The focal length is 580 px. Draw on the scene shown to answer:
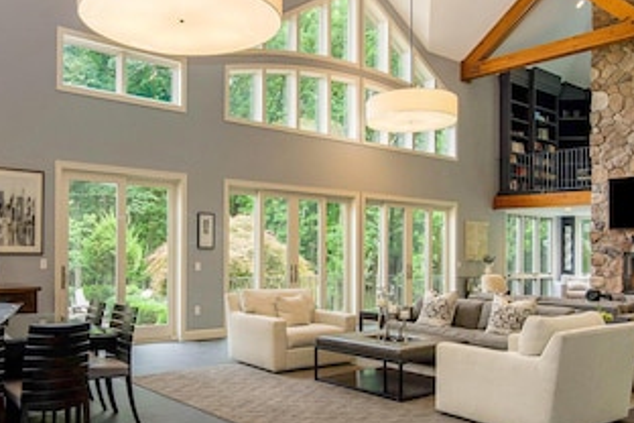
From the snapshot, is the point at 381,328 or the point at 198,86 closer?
the point at 381,328

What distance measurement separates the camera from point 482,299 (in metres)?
6.99

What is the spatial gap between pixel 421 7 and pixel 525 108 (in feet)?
14.1

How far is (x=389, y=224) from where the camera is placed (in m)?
11.4

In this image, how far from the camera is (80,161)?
7041 millimetres

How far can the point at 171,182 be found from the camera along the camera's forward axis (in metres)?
8.10

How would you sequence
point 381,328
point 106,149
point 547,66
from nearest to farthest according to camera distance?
point 381,328, point 106,149, point 547,66

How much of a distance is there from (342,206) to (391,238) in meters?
1.46

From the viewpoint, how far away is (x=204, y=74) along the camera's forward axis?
8.39 m

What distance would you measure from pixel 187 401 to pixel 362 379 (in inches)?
72.4

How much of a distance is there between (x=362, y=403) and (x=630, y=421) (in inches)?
79.8

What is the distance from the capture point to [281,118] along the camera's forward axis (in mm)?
9701

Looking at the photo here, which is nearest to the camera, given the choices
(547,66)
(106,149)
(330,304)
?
(106,149)

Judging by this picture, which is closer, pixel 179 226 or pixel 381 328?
pixel 381 328

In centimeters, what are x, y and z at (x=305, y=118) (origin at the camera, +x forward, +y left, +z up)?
(1000, 24, 155)

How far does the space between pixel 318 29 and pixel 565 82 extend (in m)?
8.03

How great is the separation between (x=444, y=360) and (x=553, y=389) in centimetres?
83

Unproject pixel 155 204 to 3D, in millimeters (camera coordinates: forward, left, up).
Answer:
(7979, 2307, 93)

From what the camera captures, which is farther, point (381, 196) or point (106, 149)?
point (381, 196)

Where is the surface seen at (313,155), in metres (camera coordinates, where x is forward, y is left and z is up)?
(9.91, 0.10, 0.92)

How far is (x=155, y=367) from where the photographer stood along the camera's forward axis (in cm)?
610

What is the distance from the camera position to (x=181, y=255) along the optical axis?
807 cm

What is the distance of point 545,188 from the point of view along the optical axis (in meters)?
13.9
